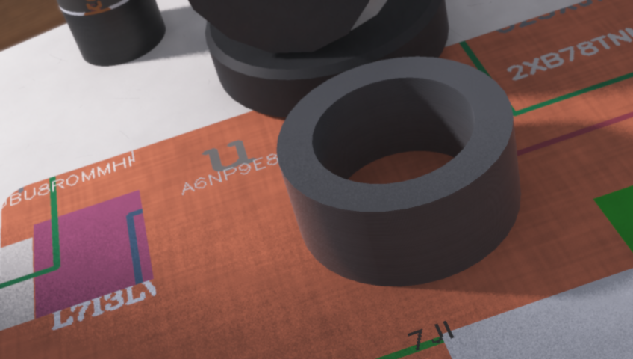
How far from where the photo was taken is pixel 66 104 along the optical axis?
60.5cm

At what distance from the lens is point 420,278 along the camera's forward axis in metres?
0.427

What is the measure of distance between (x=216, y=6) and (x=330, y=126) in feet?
0.328

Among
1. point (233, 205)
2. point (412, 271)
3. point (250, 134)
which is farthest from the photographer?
point (250, 134)

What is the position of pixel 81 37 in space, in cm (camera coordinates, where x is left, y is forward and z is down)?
(15.2, 61.8, -9.2)

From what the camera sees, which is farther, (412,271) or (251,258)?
(251,258)

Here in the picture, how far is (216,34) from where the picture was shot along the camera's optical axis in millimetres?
559

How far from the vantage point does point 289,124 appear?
459 millimetres

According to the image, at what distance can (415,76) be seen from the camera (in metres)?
0.465

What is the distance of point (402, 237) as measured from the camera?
410 millimetres

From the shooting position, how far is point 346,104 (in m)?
0.470

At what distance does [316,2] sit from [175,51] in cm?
16.2

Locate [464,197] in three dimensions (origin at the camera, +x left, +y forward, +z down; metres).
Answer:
(-0.063, 0.404, 0.007)

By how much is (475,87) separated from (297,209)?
102mm

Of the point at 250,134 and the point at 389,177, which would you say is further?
the point at 250,134

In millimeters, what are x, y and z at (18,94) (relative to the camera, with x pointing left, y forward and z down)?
(196, 626, -56)

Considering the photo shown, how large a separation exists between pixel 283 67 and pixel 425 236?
0.500ft

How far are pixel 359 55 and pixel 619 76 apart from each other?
139mm

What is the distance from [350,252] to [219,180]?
117 mm

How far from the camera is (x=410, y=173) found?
0.487 meters

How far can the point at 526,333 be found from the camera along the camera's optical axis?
398 millimetres

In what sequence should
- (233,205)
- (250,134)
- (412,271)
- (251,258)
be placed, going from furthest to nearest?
1. (250,134)
2. (233,205)
3. (251,258)
4. (412,271)

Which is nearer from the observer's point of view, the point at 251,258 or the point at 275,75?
the point at 251,258
